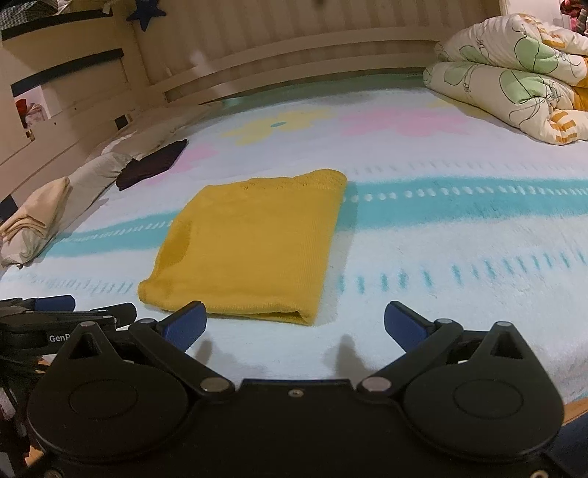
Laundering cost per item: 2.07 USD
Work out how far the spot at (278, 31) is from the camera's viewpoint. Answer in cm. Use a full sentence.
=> The distance from the camera to the spot at (278, 31) is 100 centimeters.
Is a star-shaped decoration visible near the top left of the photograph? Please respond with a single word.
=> Yes
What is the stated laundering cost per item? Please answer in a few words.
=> 2.07 USD
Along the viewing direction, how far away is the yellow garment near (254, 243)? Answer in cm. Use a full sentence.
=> From the viewpoint of this photo, the yellow garment near (254, 243) is 27 centimeters away.
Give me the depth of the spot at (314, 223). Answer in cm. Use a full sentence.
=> The camera depth at the spot at (314, 223) is 26 centimeters.
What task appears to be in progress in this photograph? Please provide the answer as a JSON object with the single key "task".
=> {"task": "folding a yellow cloth item"}
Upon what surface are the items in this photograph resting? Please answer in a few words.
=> A bed with a patterned sheet
